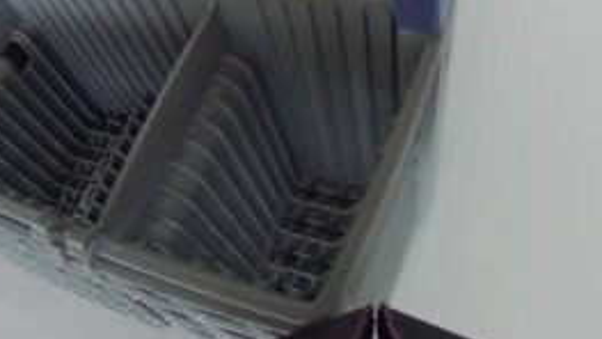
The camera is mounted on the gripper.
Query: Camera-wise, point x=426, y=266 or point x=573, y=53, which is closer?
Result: That's point x=426, y=266.
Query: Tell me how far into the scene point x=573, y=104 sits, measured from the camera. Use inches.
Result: The camera is 9in from point x=573, y=104.
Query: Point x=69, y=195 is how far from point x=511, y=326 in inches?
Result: Somewhere around 8in.
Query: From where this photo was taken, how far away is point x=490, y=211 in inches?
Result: 8in.
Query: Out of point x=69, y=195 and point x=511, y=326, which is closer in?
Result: That's point x=511, y=326.
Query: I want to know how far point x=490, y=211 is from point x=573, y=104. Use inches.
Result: Close to 3in.
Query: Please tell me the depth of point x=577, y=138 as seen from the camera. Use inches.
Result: It's about 9in away.
